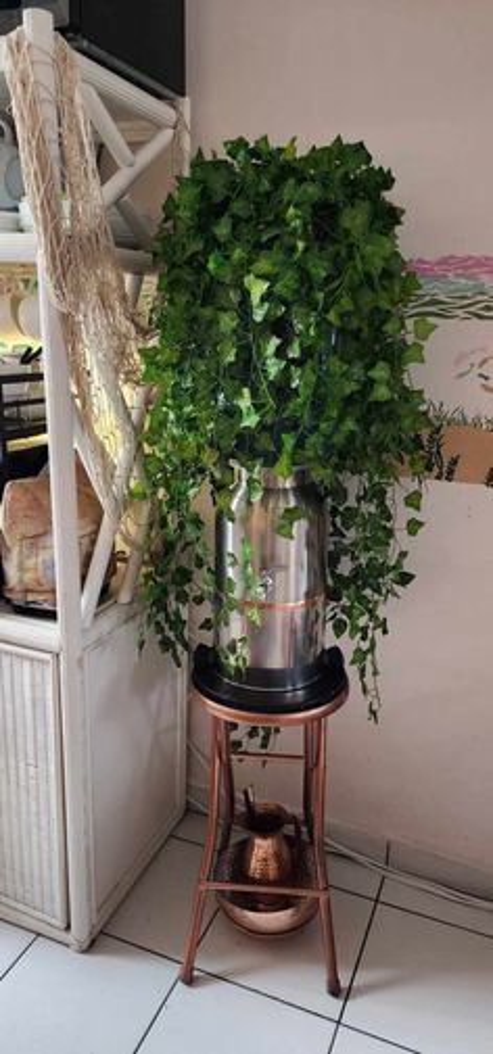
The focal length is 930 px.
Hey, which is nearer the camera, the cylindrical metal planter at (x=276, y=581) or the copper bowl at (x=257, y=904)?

the cylindrical metal planter

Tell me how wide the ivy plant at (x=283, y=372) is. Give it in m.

It's about 0.51 m across.

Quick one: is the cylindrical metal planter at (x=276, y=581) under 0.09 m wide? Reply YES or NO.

NO

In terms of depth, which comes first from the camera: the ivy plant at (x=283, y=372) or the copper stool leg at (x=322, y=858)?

That would be the ivy plant.

